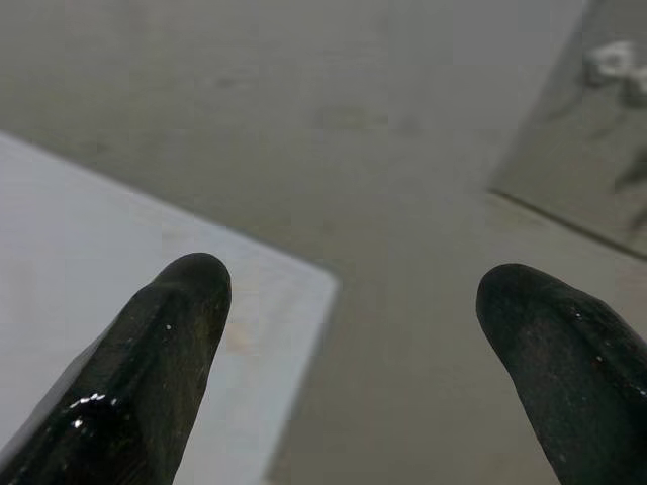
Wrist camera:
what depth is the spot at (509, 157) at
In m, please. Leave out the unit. 0.590
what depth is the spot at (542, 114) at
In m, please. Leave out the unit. 0.568
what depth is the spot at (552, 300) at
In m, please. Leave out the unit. 0.078
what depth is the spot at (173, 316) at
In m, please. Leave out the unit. 0.070
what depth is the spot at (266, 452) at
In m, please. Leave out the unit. 0.244
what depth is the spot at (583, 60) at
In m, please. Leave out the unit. 0.544
